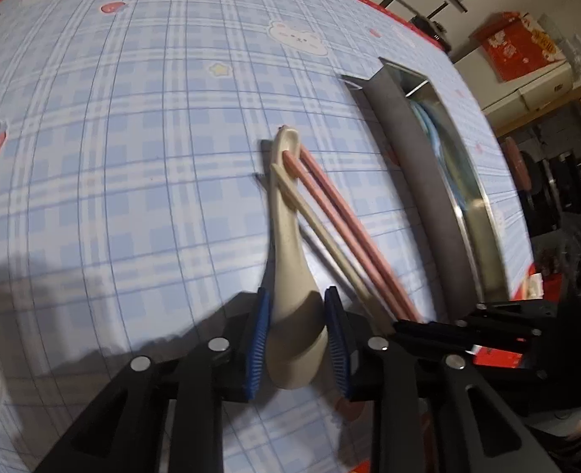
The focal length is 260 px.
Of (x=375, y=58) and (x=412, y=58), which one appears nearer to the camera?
(x=375, y=58)

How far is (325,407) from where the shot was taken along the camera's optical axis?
0.132 metres

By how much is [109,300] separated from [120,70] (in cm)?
14.6

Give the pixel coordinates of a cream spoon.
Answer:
(287, 249)

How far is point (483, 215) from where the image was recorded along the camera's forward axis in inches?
8.73

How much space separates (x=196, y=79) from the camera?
0.470 feet

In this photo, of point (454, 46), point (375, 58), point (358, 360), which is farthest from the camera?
point (454, 46)

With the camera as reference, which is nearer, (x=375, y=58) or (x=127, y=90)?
(x=127, y=90)

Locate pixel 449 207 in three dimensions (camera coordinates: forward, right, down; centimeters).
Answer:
(17.7, 12.7, -2.3)

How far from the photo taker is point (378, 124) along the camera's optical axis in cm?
21.6

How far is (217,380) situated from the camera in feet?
0.220

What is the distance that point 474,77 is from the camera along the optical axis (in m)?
1.212

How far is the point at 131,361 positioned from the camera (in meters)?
0.065

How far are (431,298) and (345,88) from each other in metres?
0.205

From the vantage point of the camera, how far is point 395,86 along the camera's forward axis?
0.183 m

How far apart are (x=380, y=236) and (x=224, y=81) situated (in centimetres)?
15.8

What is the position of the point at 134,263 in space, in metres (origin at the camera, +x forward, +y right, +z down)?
(0.107, -0.075, 0.013)
